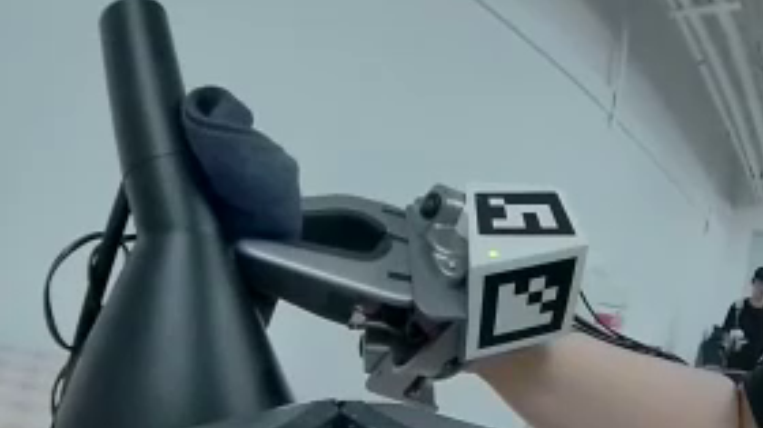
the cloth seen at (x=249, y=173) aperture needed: 42 mm
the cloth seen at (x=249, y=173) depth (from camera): 203 mm
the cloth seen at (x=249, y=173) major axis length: 86 mm
